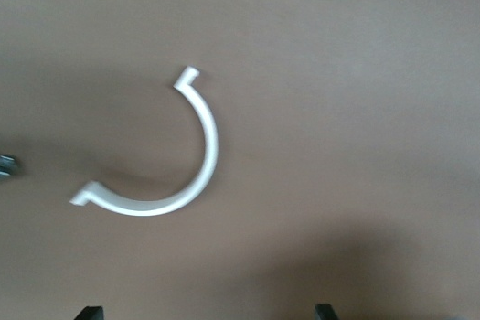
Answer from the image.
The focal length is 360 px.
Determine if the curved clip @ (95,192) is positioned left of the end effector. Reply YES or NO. YES.
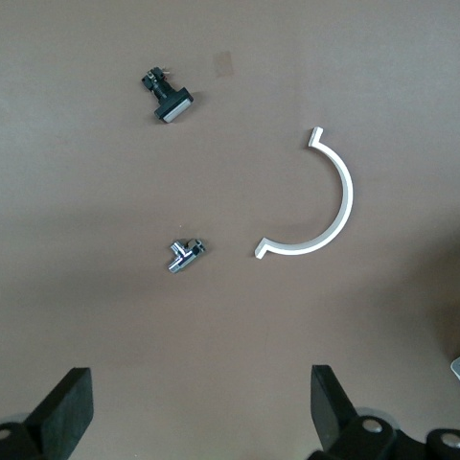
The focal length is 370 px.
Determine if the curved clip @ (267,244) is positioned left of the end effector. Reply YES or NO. NO.
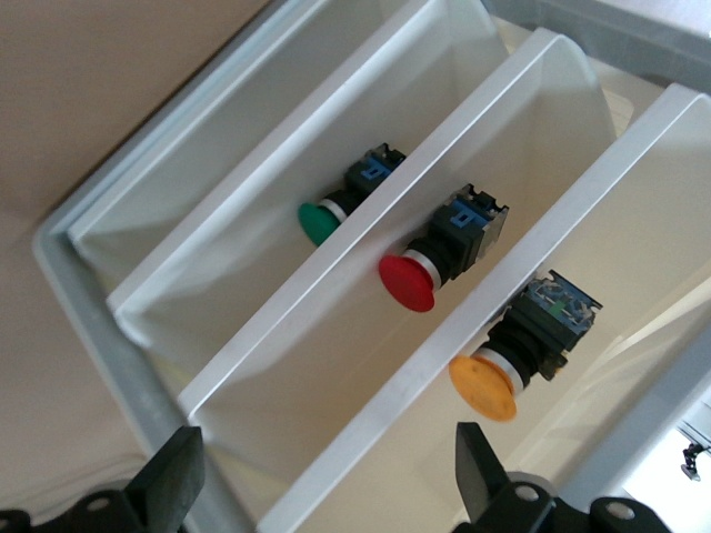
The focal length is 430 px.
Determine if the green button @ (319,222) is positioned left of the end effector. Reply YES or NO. YES.
